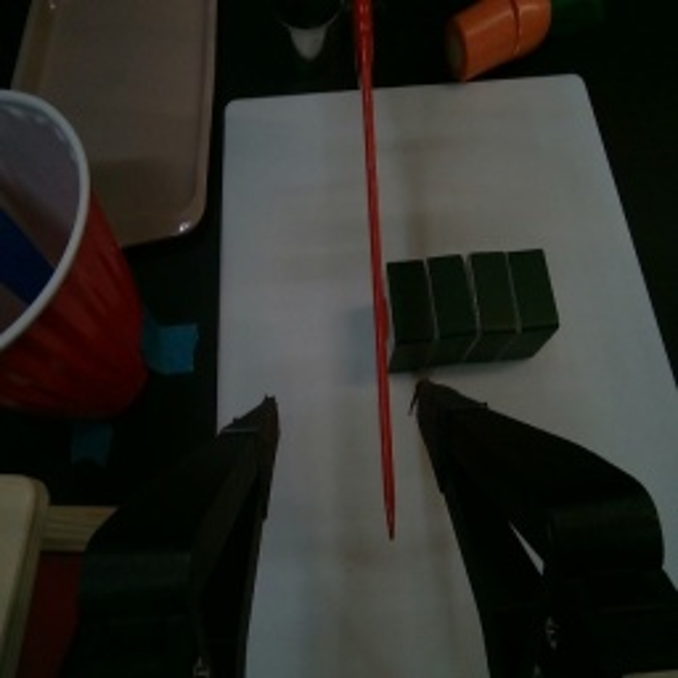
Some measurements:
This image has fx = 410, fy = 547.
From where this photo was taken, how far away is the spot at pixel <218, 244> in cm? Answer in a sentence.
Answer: That's 29.2 cm.
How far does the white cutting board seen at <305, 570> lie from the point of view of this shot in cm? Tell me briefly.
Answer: Close to 22.4 cm.
